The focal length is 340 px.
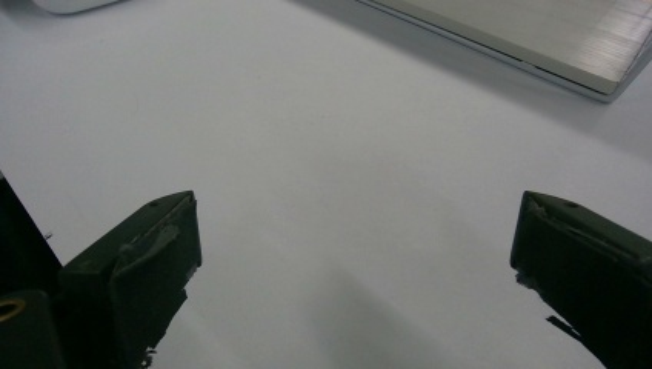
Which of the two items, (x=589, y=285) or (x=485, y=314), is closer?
(x=589, y=285)

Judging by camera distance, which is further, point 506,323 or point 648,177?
point 648,177

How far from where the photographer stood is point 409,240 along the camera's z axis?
0.535ft

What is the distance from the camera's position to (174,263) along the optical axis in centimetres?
7.6

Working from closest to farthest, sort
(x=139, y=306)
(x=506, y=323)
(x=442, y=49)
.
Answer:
1. (x=139, y=306)
2. (x=506, y=323)
3. (x=442, y=49)

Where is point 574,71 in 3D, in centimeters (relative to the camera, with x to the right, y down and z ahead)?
(17.1, -7.8, 22.8)

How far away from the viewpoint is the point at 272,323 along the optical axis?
139 mm

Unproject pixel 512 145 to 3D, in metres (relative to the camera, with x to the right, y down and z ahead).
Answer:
(0.114, -0.024, 0.203)

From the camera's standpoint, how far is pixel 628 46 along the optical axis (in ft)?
0.803

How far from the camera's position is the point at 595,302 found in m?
0.068

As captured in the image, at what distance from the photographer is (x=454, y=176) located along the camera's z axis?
188 mm

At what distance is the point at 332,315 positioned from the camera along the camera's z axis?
0.463 feet

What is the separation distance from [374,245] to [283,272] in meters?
0.045

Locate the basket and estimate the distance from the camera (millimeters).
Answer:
(538, 39), 250 millimeters

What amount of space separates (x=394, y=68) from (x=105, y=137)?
201 millimetres

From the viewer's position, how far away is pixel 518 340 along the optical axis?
0.136 meters

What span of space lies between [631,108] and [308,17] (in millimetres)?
253

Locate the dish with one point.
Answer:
(74,5)

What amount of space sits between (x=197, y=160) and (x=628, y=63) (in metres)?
0.296
